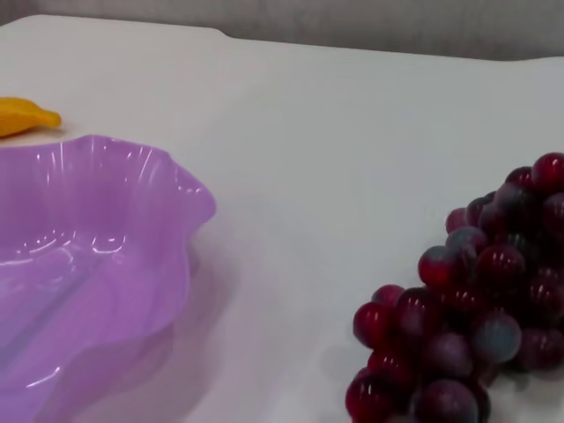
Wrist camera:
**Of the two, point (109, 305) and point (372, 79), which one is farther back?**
point (372, 79)

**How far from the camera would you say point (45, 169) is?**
33.4cm

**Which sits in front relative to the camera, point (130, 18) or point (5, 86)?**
point (5, 86)

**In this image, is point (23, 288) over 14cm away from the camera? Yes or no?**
yes

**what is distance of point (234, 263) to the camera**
30.7cm

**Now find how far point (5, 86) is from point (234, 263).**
43.9cm

